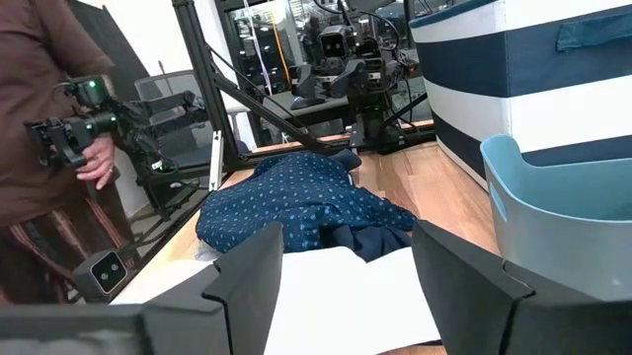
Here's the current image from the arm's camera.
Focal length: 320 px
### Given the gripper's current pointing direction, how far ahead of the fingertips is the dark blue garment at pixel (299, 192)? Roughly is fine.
~27 cm

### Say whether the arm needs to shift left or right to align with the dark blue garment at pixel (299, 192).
left

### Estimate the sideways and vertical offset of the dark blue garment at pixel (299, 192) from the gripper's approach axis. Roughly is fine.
left: 4 cm; down: 10 cm

